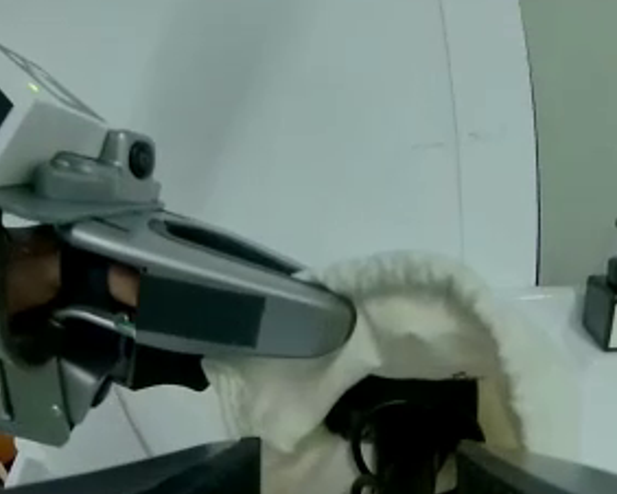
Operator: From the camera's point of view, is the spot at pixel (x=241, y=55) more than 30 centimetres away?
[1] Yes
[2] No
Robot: 1
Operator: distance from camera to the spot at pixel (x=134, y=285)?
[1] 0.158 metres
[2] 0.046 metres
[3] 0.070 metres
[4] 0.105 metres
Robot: 4
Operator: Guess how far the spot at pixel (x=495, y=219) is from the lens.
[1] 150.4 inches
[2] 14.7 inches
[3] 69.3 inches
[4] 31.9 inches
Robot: 2
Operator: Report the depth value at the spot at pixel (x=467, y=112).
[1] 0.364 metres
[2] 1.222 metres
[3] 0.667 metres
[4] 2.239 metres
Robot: 1
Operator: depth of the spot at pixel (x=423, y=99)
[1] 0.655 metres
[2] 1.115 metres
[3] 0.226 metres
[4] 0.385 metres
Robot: 4
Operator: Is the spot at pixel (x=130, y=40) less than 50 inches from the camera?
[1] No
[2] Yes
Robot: 2
